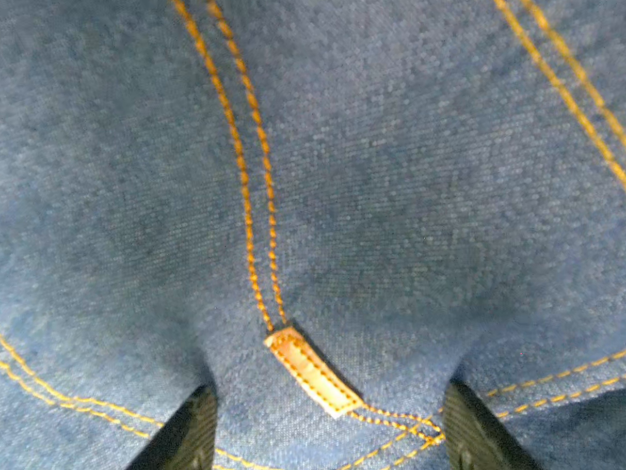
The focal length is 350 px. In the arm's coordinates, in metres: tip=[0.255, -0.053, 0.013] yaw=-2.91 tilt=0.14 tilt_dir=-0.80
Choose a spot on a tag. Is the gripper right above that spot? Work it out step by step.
Tag: at (311, 373)
Going straight down, the gripper lands at: (322, 405)
Error right in the image ≈ -0.004 m
Error up in the image ≈ 0.011 m
Image right, in the arm's axes = (cos(yaw), sin(yaw)) = (cos(-2.91), sin(-2.91)) = (-0.973, -0.230)
Image up, in the arm's axes = (-sin(yaw), cos(yaw)) = (0.230, -0.973)
Move = error right · image right + error up · image up = -0.004 · (-0.973, -0.230) + 0.011 · (0.230, -0.973) = (0.006, -0.010) m
New position = tip + move = (0.255, -0.053) + (0.006, -0.010) = (0.261, -0.063) m
Length of the move = √(0.006² + (-0.010)²) = 0.012 m
Lined up (within 0.02 m)? 0.012 < 0.02, so yes
